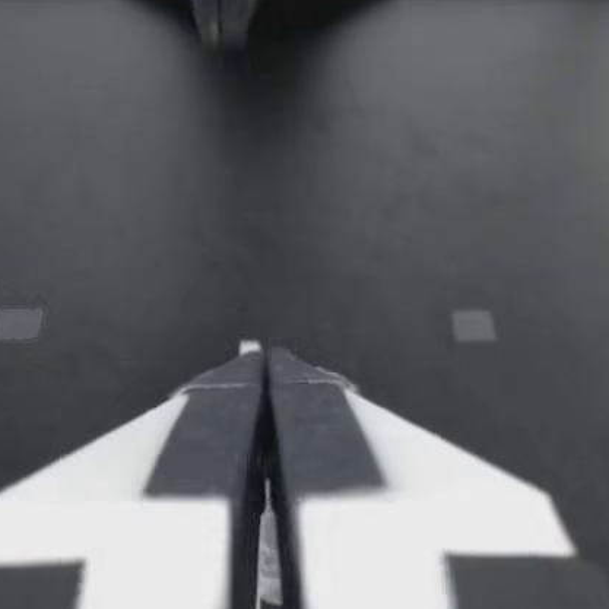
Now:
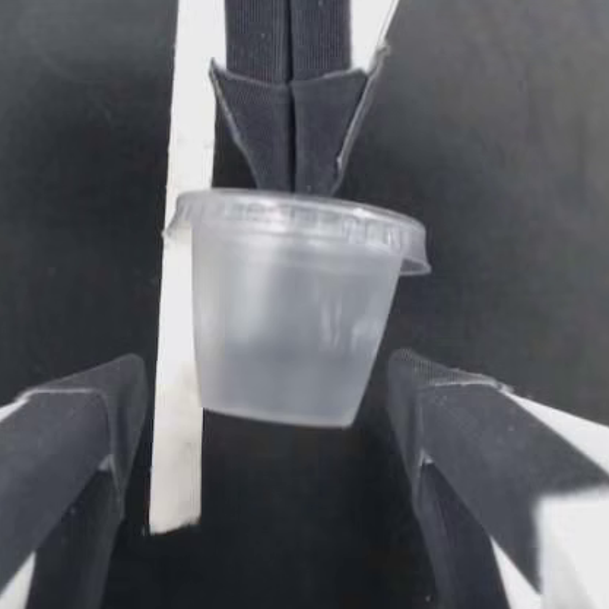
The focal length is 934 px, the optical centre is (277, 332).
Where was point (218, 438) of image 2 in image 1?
out of view
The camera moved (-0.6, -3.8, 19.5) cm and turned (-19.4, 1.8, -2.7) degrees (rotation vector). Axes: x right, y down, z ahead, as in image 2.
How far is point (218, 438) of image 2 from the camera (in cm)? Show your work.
Match in image 1: out of view, so can't triangulate
Depth by eye ≈ 16.9 cm
